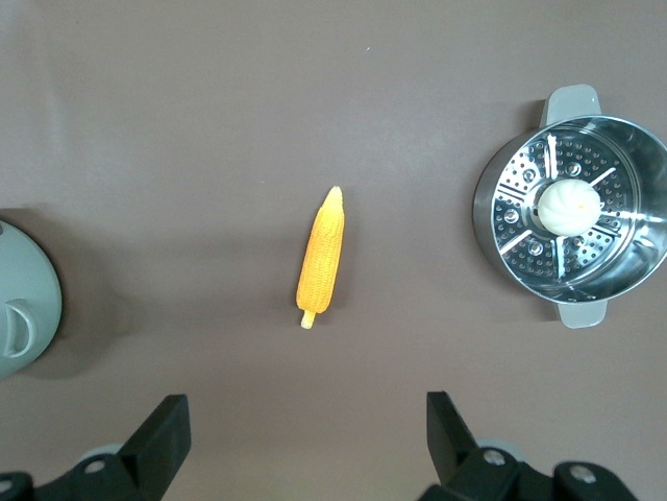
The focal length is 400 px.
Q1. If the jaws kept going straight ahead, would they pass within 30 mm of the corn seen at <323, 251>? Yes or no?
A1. Yes.

